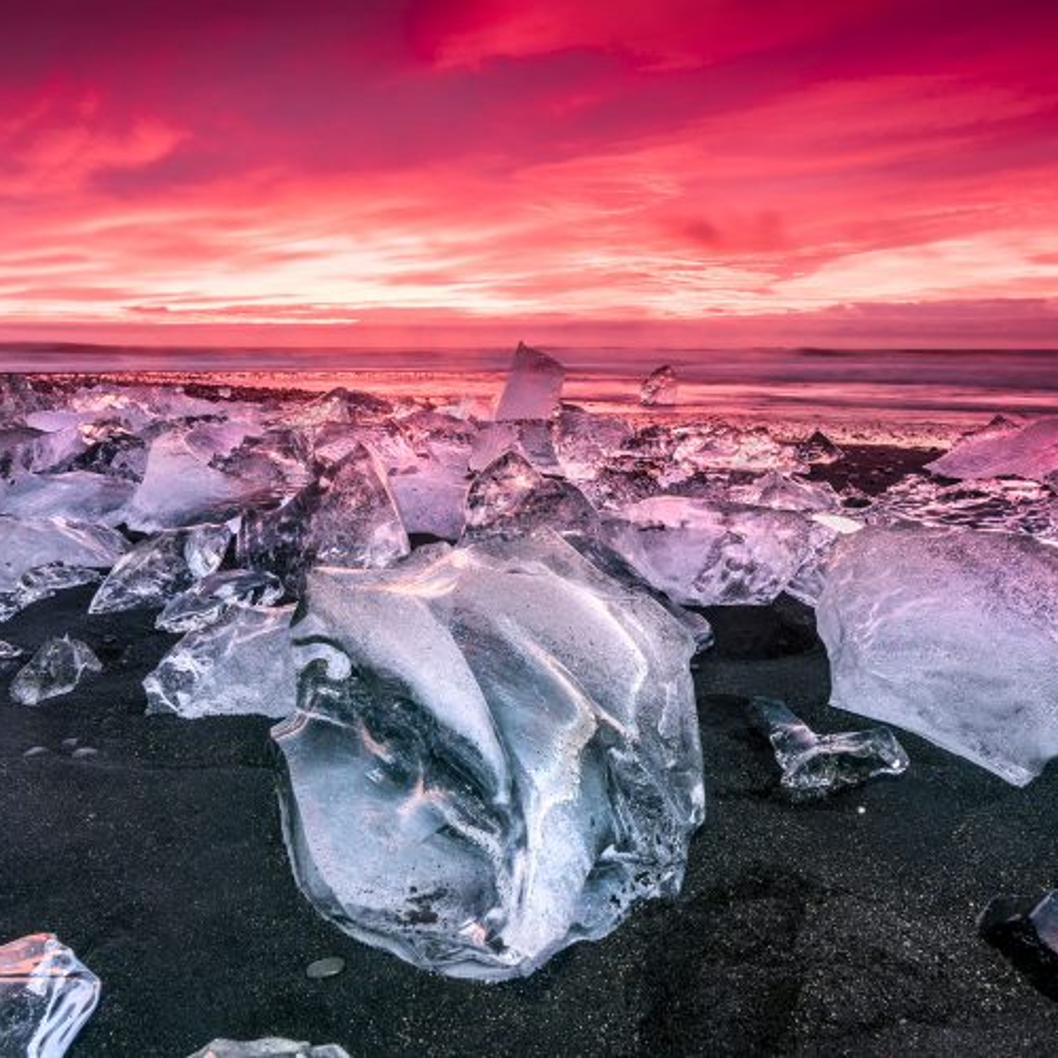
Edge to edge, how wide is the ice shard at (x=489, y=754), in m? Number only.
0.49
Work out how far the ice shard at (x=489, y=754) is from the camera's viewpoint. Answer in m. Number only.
1.23
